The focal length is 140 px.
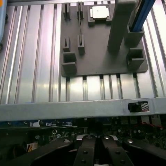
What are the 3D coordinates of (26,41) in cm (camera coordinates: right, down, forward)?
(-15.2, -11.0, 37.2)

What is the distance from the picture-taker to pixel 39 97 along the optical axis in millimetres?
315

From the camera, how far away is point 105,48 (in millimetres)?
341

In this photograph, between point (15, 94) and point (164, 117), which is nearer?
point (164, 117)

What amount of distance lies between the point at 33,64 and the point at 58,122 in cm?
22.3

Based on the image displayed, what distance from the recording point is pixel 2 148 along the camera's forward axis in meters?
0.193

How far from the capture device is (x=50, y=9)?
40.6cm

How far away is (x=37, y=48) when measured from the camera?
0.363m

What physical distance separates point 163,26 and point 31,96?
0.387m

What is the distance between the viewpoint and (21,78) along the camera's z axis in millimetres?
335

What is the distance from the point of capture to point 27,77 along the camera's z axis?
1.102 ft

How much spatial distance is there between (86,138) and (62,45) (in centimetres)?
25.7

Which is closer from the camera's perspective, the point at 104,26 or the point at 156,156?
the point at 156,156

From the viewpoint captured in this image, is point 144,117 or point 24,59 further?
point 24,59

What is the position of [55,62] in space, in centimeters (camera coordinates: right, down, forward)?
(-6.8, -5.1, 34.5)

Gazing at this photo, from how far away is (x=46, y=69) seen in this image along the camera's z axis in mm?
340

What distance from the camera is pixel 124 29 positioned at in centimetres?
26.7

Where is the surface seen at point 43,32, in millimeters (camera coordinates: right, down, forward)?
(-108, -137, 378)

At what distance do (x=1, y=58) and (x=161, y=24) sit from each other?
439 millimetres

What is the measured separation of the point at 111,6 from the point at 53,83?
26.9 centimetres

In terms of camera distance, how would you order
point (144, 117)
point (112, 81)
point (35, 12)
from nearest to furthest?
1. point (144, 117)
2. point (112, 81)
3. point (35, 12)

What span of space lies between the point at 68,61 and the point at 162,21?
0.287 metres

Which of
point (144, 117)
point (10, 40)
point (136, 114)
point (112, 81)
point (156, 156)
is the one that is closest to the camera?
point (156, 156)
